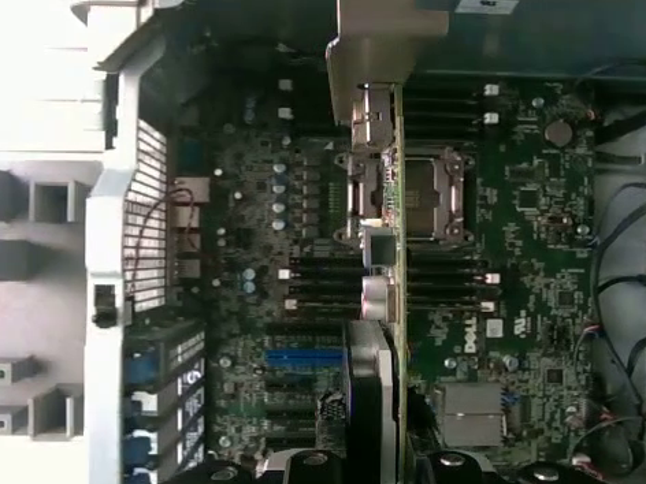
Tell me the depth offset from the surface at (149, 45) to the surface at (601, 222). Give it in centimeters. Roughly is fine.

13 centimetres

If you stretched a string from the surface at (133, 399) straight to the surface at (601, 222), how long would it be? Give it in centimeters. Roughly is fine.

34 centimetres

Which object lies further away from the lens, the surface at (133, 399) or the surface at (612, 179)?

The surface at (612, 179)

